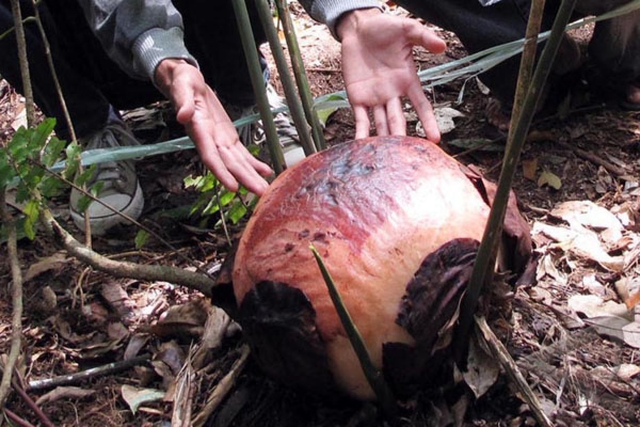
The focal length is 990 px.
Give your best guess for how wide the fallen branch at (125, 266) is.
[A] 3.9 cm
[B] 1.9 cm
[B]
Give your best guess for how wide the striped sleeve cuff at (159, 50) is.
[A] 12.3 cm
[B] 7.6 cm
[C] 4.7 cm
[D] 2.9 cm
[B]
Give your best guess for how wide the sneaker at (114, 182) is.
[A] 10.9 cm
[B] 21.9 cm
[A]
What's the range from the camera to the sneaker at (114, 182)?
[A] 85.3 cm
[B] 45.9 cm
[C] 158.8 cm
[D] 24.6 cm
[C]
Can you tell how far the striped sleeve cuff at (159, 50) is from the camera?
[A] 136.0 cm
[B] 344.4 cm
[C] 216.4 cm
[A]
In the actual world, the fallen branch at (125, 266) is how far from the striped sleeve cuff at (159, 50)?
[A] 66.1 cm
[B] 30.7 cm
[B]
